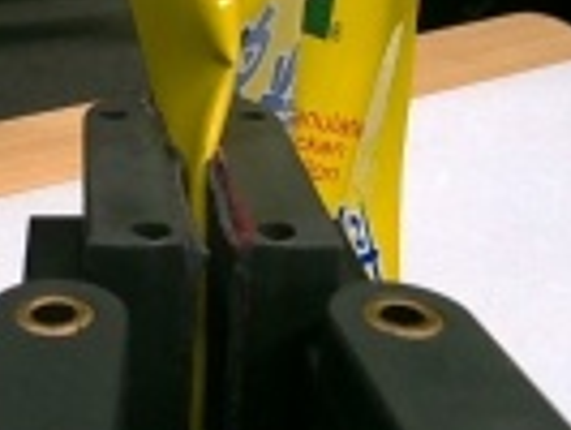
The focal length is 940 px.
the spot at pixel <319, 79> depth value	14.6 centimetres
the spot at pixel <302, 225> camera range	8.5 centimetres
depth of the spot at pixel <306, 255>	8.2 centimetres
farther target (the spot at pixel <315, 328>, the spot at pixel <32, 10>)	The spot at pixel <32, 10>
the spot at pixel <306, 255> / the spot at pixel <315, 328> distance	0.6 centimetres
camera depth of the spot at pixel <173, 32>	9.4 centimetres
